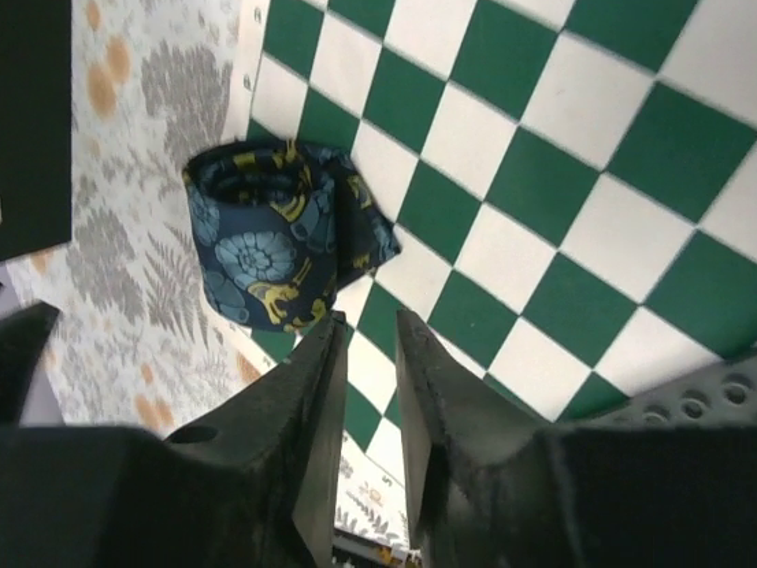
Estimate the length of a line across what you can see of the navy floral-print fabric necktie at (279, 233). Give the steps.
Real span ≈ 9.0 cm
Endpoints: (198, 250), (381, 213)
Apparent span = √((381 - 198)² + (250 - 213)²) = 187 px
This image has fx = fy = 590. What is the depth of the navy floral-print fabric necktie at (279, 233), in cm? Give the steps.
Depth = focal length · real span / apparent span = 590 · 9.0 / 187 = 28.4 cm
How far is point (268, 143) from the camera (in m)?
0.318
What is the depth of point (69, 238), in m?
0.553
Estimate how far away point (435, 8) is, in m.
0.240
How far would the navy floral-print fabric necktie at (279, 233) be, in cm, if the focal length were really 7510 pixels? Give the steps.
Depth = focal length · real span / apparent span = 7510 · 9.0 / 187 = 361.4 cm
